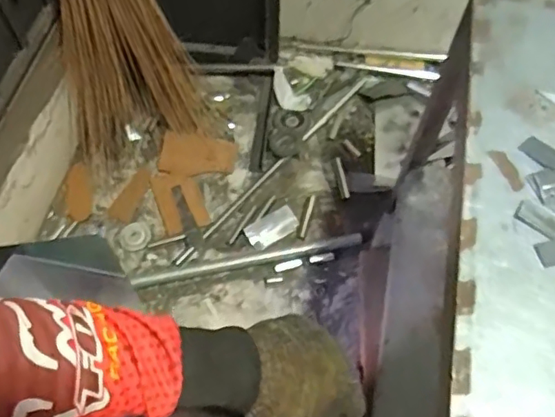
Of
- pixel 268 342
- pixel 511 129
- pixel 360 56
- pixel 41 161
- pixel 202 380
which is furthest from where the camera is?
pixel 360 56

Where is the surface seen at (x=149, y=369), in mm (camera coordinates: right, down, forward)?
(-86, 108, 377)

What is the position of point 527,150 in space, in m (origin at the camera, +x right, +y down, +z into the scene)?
(0.259, -0.060, 0.574)

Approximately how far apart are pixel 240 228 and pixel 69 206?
0.35 metres

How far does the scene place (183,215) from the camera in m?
1.10

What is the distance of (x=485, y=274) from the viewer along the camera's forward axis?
20.30 inches

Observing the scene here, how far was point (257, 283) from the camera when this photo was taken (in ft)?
3.46

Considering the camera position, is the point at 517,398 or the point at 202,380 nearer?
the point at 202,380

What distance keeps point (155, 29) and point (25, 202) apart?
1.336 feet

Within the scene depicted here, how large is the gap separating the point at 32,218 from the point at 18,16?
0.37 metres

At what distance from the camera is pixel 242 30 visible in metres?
1.17

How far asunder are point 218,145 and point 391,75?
43.2cm

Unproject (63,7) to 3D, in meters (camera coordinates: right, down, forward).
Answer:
(-0.385, -0.362, 0.988)

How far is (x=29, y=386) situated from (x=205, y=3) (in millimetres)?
949

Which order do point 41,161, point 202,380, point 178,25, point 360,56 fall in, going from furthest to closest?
point 360,56 → point 178,25 → point 41,161 → point 202,380

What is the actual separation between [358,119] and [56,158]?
0.63m

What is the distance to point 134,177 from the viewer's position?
1.13 meters

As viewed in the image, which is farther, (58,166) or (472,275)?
(58,166)

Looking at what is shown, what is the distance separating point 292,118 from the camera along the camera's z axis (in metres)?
1.20

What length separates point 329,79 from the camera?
1.26 m

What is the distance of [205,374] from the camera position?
394mm

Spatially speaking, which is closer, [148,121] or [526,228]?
[526,228]

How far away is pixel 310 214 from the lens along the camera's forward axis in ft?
3.63
